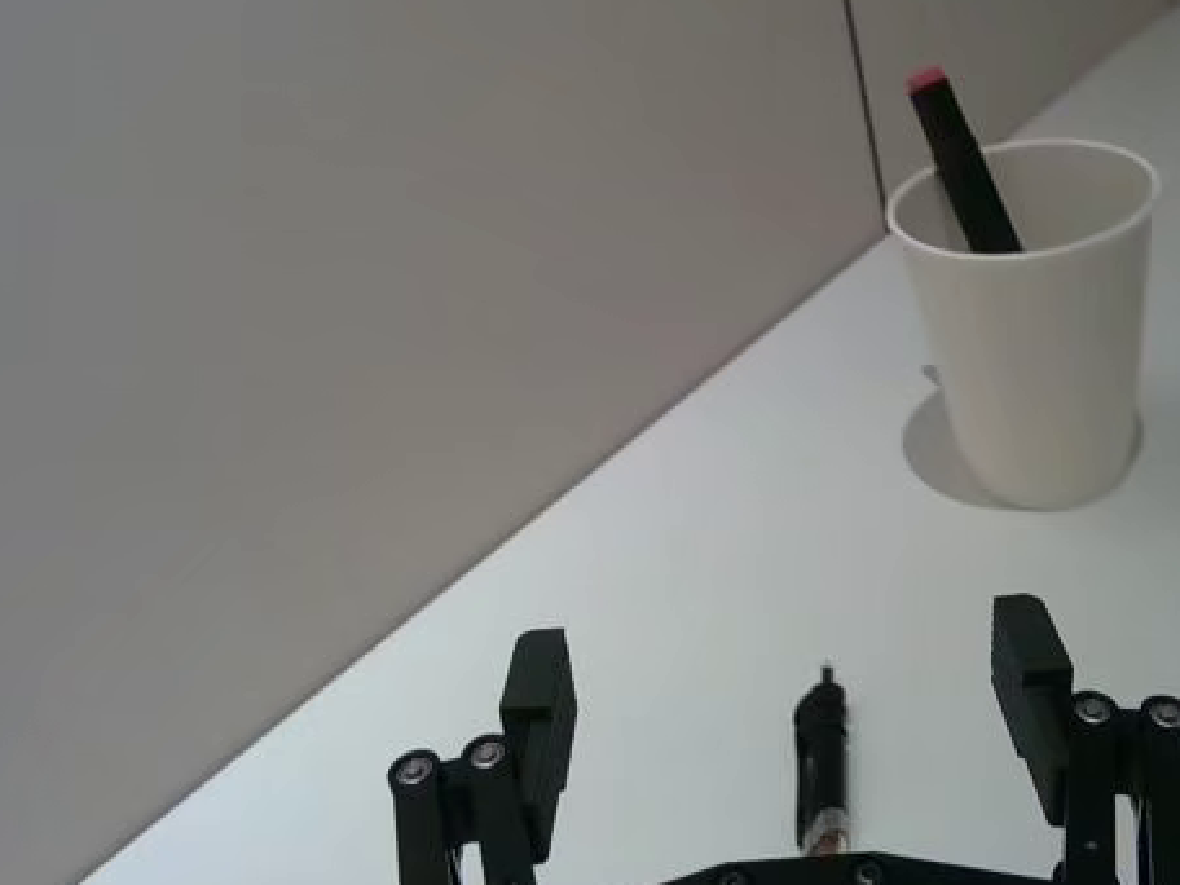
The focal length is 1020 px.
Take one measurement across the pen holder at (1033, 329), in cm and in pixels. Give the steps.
Physical size ≈ 13.1 cm
Edges: (1023, 141), (1023, 505)
Size in the image = 505 - 141 = 364 px
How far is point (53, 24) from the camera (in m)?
0.28
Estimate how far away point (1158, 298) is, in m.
0.47
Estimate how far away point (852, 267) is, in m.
0.55
